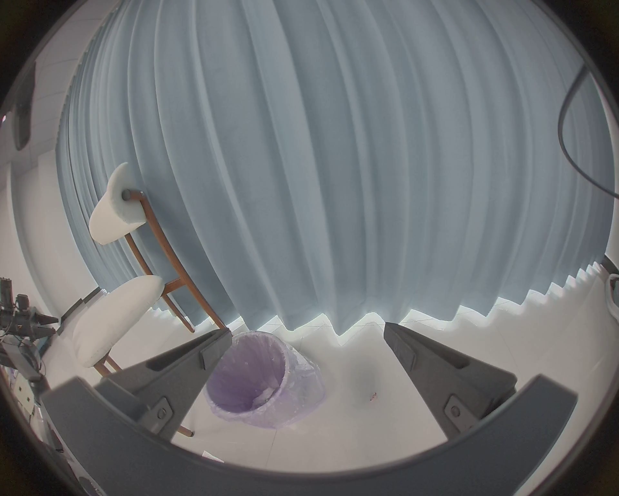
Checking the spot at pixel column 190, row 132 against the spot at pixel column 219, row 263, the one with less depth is the spot at pixel column 190, row 132.
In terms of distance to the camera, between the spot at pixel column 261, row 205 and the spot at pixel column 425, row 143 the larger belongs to the spot at pixel column 261, row 205.
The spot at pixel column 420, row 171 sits 32.7 cm from the camera.
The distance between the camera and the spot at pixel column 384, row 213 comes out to 39.9 cm.
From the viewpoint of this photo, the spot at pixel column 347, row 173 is 38.7 cm away.
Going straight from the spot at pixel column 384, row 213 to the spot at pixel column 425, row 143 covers 19.7 cm.
